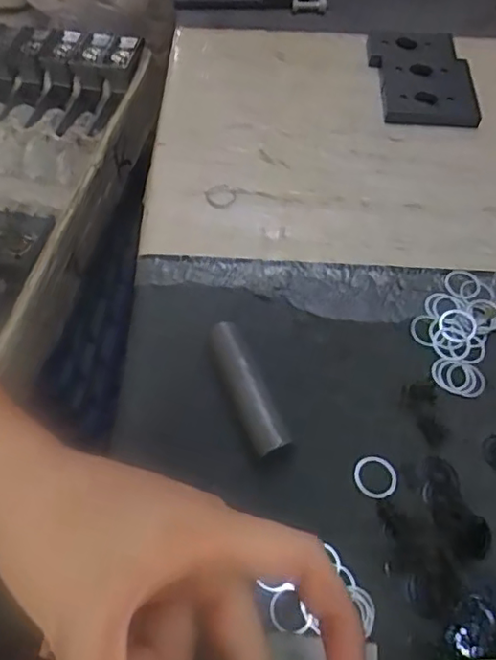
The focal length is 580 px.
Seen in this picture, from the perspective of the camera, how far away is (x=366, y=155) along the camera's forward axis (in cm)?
52.2

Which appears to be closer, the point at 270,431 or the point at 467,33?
the point at 270,431

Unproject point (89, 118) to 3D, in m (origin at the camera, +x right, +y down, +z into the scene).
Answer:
(-0.219, -0.293, 0.775)

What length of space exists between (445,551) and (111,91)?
71.1 cm

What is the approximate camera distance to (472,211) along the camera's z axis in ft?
1.605

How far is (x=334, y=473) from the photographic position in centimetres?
37.4

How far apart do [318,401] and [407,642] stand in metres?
0.141

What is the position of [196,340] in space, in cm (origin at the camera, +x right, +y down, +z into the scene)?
(-3.6, 0.7, 40.8)

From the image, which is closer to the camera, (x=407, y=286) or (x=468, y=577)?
(x=468, y=577)

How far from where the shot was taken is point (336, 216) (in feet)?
1.599

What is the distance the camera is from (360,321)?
433mm

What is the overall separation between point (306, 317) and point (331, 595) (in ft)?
0.756

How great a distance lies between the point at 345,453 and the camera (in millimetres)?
381

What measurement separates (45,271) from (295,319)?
0.300 m

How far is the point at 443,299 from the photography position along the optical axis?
1.463 ft

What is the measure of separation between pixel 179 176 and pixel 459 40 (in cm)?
34.1

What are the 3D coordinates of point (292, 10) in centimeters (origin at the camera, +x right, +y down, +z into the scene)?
(5.0, -36.1, 63.9)

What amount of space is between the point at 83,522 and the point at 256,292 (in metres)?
0.256

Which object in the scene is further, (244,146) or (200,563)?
(244,146)

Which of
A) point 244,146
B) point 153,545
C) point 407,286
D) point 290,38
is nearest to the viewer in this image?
point 153,545

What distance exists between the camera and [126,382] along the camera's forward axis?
395mm

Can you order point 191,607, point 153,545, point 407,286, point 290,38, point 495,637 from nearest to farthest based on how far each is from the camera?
point 153,545 < point 191,607 < point 495,637 < point 407,286 < point 290,38

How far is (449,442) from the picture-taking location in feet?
1.284
